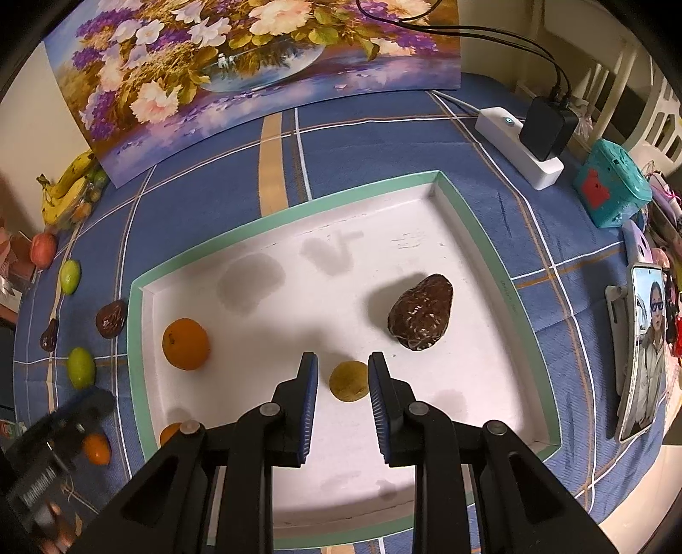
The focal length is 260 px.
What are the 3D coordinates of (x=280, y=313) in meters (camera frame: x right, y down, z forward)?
(-0.043, 0.015, 0.186)

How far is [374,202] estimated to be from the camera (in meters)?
0.20

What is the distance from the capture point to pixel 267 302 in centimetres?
19.0

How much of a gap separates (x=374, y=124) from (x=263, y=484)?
1.037ft

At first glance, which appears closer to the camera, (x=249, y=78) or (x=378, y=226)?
(x=378, y=226)

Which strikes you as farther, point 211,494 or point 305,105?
point 305,105

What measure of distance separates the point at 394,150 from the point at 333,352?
0.20 m

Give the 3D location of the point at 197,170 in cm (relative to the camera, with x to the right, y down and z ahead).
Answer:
(-17.4, -14.9, 26.1)

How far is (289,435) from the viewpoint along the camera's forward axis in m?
0.07

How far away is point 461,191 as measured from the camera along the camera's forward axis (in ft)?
0.67

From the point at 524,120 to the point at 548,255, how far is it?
245 mm

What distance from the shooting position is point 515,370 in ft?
0.49

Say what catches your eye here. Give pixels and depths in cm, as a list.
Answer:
- small yellow-green fruit (348, 380): 14.4 cm
- brown avocado (422, 312): 14.3 cm
- white tray (452, 192): 17.7 cm

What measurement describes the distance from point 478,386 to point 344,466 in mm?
103

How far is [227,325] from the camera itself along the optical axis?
0.614 ft

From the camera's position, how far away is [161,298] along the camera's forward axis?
20.4 centimetres

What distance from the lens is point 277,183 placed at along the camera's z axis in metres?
0.23

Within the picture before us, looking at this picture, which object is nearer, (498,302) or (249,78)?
(498,302)
